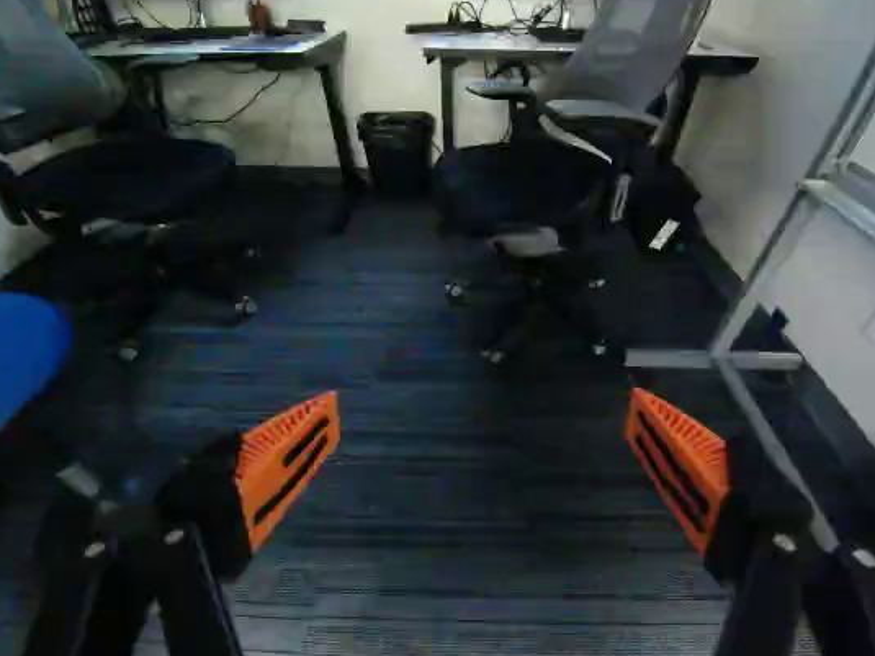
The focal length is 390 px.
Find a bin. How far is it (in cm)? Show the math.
Location: (398, 148)
Edge pixels: (395, 112), (395, 198)
Apparent size = 198 − 112 = 86 px
Physical size ≈ 42.5 cm
Distance = focal length × physical size / apparent size = 390 × 42.5 / 86 = 192.7 cm
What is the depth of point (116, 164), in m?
1.175
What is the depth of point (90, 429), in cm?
108.7
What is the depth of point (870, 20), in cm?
98.6
